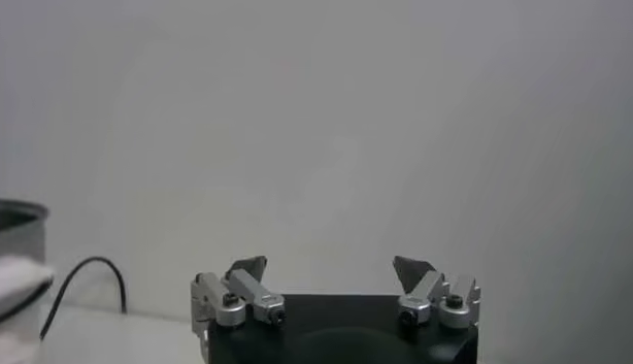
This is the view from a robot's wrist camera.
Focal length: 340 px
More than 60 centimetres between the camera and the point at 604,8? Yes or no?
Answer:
no
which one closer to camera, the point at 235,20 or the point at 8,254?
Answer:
Going with the point at 8,254.
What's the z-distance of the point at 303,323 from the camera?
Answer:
Somewhere near 14 centimetres.
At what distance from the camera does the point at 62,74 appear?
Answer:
Roughly 57 centimetres from the viewpoint.
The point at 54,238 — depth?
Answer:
Its depth is about 60 centimetres.
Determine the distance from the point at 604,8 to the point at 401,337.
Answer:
Roughly 52 centimetres.
